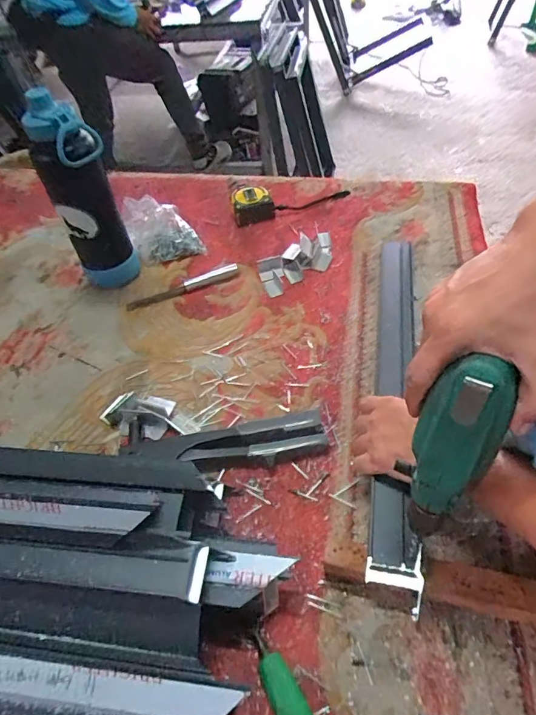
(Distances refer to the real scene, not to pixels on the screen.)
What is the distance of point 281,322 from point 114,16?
1.68 meters

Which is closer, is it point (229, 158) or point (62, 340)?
point (62, 340)

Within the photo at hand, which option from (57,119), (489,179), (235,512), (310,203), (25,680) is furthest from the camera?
(489,179)

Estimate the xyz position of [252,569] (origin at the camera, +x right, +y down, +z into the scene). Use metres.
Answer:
(-0.015, 0.199, 0.422)

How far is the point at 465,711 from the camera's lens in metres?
0.39

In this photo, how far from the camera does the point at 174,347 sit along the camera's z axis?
69.0 cm

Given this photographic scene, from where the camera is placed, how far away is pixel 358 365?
63.7 cm

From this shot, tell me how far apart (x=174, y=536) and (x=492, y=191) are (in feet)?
7.95

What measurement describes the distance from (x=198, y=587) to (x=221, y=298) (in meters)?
0.47

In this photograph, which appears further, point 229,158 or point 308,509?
point 229,158

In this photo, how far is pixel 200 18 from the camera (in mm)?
1825

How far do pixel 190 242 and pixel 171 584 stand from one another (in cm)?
58.9

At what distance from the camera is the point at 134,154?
2636mm

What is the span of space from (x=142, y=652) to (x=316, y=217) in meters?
0.73

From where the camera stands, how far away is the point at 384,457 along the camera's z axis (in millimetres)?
464

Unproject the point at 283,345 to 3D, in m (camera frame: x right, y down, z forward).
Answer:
(0.023, -0.018, 0.671)

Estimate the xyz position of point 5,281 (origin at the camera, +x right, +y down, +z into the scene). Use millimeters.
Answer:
(-477, -139, 818)

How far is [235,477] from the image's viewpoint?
542mm

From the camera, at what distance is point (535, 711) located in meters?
0.39

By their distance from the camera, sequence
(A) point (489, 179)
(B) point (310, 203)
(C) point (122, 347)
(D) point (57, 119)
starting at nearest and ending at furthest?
1. (D) point (57, 119)
2. (C) point (122, 347)
3. (B) point (310, 203)
4. (A) point (489, 179)

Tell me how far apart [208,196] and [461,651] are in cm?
85.0

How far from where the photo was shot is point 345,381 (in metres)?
0.62

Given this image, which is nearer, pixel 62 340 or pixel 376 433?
pixel 376 433
